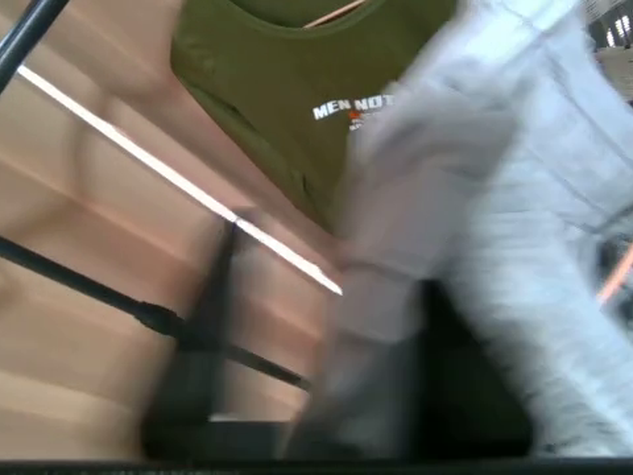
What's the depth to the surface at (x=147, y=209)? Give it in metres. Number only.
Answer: 0.669
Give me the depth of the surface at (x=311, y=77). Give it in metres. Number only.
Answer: 0.533
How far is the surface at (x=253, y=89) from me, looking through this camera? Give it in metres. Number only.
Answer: 0.573
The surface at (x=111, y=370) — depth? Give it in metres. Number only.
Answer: 0.746
